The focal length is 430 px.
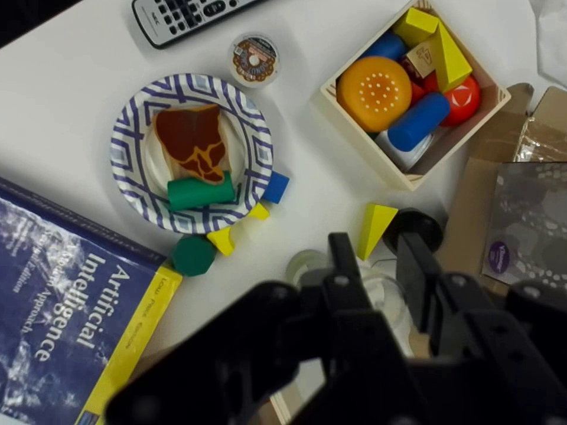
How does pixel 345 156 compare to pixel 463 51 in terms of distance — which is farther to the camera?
pixel 345 156

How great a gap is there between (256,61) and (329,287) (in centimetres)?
32.2

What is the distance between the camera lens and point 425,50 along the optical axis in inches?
16.84

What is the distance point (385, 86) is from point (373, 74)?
1.6 cm

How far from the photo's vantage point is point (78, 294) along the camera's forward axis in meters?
0.398

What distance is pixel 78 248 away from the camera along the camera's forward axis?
0.397 metres

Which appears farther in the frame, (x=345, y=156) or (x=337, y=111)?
(x=345, y=156)

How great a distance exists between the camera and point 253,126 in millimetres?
417

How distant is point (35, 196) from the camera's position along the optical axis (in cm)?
42.0

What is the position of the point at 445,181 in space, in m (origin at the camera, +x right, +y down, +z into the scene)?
(0.181, -0.035, 0.479)

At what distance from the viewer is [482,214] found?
1.433 feet

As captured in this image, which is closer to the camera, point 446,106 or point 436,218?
point 446,106

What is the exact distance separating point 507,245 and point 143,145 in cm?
36.1

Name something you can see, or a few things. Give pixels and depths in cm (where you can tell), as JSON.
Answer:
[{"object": "yellow wedge", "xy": [377, 229], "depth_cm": 44.9}, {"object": "bottle", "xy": [306, 264]}, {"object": "clear cap", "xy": [385, 298]}, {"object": "bowl", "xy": [190, 153], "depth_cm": 41.0}]

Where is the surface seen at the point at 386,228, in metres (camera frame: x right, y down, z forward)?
(0.109, 0.017, 0.455)

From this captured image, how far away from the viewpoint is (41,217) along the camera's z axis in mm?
393

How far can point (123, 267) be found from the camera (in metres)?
0.401

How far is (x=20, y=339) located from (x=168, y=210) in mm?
173
